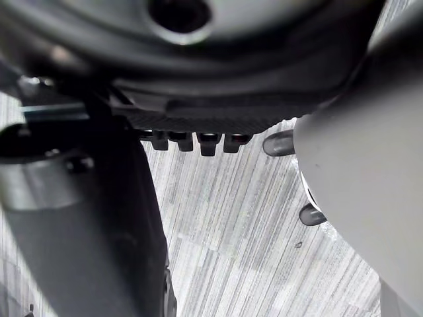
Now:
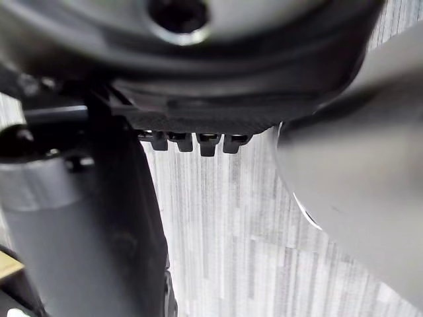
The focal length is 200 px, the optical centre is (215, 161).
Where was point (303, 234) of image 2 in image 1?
[228, 238]
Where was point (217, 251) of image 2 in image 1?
hidden
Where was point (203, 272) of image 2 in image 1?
hidden
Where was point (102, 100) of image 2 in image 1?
on the gripper
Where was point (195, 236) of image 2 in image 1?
hidden
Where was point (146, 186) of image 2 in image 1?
on the gripper
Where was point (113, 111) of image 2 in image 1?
on the gripper
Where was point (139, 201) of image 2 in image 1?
on the gripper
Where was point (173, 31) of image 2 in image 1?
on the gripper
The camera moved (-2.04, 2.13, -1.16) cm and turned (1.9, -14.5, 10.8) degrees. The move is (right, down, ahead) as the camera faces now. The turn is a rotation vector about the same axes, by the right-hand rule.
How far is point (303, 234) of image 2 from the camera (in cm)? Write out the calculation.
In image 1: (228, 238)
Lens distortion: small
With the camera's turn undone = (228, 238) rotated by (-1.9, 14.5, -10.8) degrees = (297, 242)
Disparity in y = 242 - 234 = 8 px, too small to triangulate
Depth by eye ~ 61.8 cm
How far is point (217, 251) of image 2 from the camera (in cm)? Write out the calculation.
In image 1: hidden, so can't triangulate
Depth by eye ~ 74.7 cm
